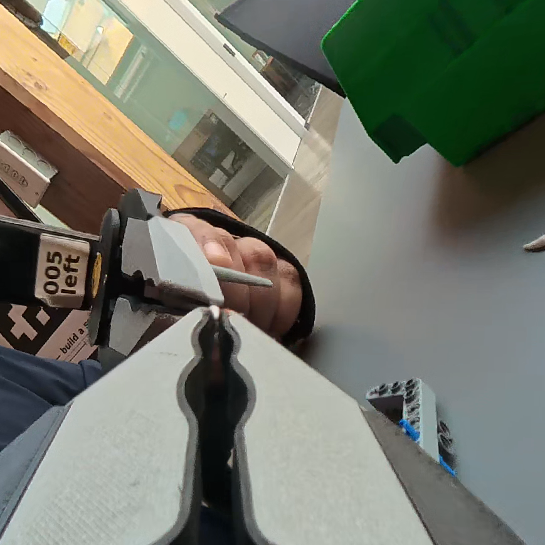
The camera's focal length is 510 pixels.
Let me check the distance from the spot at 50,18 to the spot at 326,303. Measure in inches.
Roughly 182.8 in.

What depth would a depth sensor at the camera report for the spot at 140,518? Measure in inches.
About 2.6 in.

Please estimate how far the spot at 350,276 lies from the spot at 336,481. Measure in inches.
roughly 9.8 in

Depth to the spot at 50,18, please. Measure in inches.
Maybe 163.4 in.

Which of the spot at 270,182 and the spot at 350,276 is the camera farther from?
Looks like the spot at 270,182.

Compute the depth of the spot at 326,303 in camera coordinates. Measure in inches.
12.7 in from the camera.

